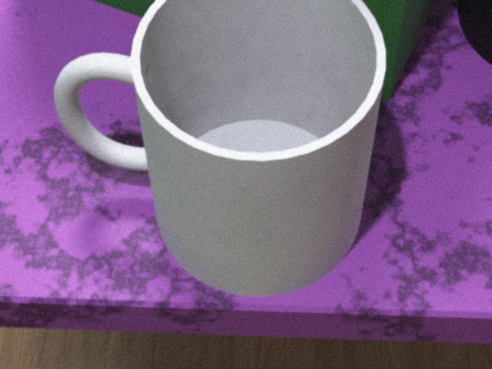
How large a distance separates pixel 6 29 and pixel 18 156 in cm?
7.5

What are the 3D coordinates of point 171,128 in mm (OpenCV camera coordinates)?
(-25, -19, 358)

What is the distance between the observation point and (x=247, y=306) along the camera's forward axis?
439 mm

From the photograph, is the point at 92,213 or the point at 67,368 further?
the point at 67,368

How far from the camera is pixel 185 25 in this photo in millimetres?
409

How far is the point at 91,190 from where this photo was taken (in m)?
0.468

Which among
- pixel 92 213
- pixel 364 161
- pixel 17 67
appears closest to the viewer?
pixel 364 161

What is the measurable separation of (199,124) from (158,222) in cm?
5.2

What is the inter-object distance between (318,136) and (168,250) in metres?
0.086

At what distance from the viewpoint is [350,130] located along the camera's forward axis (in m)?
0.358

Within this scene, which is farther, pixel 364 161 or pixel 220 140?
pixel 220 140

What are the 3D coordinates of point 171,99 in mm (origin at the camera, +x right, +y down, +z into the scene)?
(-31, -35, 435)

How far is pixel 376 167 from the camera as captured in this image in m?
0.473

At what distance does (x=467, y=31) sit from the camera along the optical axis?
1.662ft

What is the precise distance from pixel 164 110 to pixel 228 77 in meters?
0.035

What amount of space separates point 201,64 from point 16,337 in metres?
0.850

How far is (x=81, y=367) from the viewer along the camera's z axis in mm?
1197

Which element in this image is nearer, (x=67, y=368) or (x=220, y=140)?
(x=220, y=140)

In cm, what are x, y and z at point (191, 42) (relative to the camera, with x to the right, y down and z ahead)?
(-2.2, -5.6, 42.0)

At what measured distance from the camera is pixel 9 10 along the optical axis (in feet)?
1.716

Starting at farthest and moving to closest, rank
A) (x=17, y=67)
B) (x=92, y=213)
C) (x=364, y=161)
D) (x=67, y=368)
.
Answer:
(x=67, y=368)
(x=17, y=67)
(x=92, y=213)
(x=364, y=161)

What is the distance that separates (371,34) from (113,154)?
125 mm

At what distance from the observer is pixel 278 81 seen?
455 mm
